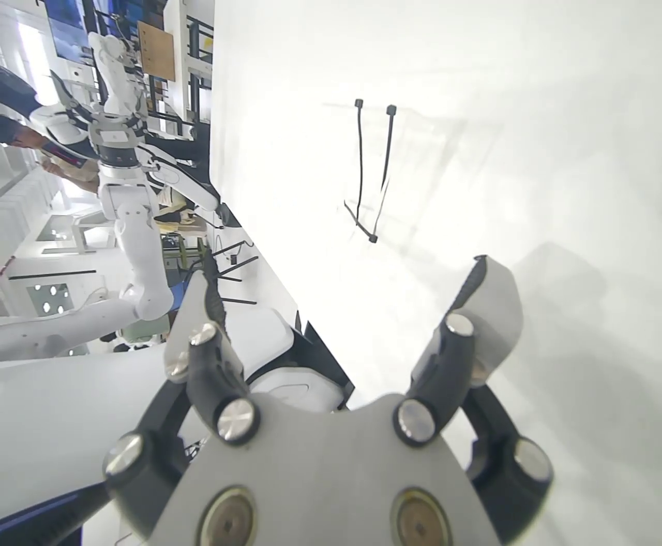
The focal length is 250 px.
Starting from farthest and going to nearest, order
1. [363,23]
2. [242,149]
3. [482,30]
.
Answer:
[242,149] > [363,23] > [482,30]

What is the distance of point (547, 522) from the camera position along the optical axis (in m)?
0.123

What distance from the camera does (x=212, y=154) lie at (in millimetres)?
667

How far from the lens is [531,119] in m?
0.119

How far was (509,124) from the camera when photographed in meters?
0.126

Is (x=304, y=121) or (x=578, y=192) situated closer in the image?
(x=578, y=192)

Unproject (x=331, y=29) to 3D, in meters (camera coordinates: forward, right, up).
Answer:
(0.228, -0.005, 0.227)

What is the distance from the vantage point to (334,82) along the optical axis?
0.232 m

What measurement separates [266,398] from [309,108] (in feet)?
0.983

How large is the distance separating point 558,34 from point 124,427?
620 mm

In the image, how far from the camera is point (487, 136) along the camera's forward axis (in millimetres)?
135

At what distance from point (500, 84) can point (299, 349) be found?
0.601 meters

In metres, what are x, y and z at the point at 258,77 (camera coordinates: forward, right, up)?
(0.371, -0.124, 0.294)

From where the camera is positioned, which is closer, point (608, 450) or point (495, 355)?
point (495, 355)

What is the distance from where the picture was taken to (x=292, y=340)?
0.568m

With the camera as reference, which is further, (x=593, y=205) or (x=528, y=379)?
(x=528, y=379)

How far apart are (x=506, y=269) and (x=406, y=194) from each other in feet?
0.332

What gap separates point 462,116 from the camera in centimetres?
14.4

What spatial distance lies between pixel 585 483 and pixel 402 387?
0.106 m

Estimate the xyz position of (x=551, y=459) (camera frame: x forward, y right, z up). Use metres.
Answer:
(0.122, 0.112, -0.104)

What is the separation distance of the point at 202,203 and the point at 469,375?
7.482 ft

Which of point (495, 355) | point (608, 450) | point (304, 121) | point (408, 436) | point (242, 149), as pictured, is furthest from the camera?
point (242, 149)

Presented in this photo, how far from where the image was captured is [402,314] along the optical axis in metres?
0.190
